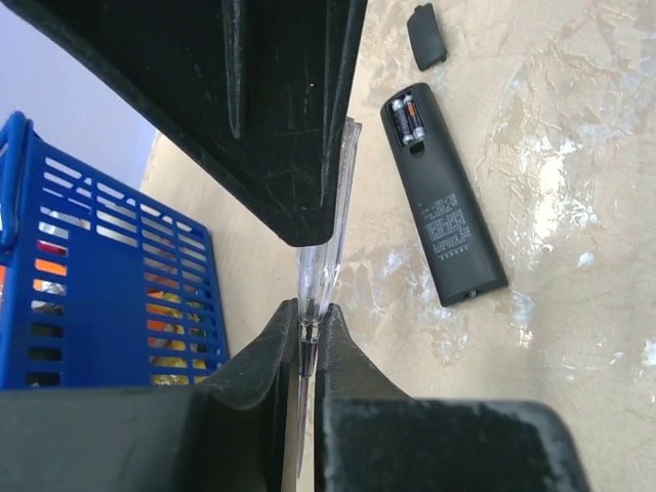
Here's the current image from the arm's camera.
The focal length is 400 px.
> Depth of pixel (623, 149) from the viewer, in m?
0.242 m
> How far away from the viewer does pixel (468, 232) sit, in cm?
27.0 cm
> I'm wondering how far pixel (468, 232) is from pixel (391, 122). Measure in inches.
4.7 in
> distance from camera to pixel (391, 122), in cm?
33.0 cm
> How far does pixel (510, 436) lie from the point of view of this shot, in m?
0.031 m
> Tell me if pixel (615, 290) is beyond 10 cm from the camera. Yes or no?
yes
